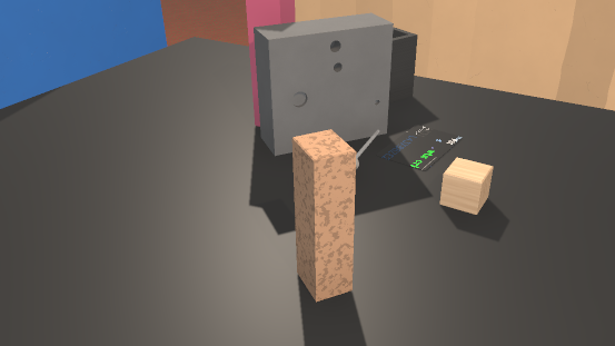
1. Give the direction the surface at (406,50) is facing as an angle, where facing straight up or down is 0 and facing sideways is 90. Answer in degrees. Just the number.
90
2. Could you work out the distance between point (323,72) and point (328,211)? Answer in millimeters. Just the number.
222
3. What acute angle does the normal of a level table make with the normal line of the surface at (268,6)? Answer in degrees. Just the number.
90
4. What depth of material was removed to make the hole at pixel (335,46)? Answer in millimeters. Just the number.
14
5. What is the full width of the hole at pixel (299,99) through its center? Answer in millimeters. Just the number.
16
